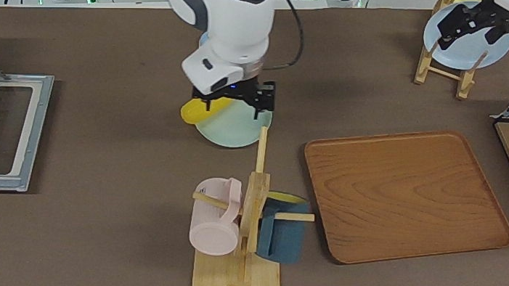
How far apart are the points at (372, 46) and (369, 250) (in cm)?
54.1
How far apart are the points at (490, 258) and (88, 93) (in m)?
0.912
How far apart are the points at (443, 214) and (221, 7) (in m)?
0.682
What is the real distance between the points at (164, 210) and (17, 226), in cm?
29.1
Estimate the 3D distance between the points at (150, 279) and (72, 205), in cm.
21.9
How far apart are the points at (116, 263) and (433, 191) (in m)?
0.663
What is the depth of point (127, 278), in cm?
82.8
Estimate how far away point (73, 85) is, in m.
1.084
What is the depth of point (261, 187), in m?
0.582
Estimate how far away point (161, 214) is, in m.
0.901
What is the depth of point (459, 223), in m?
0.898
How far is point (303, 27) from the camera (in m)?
1.214
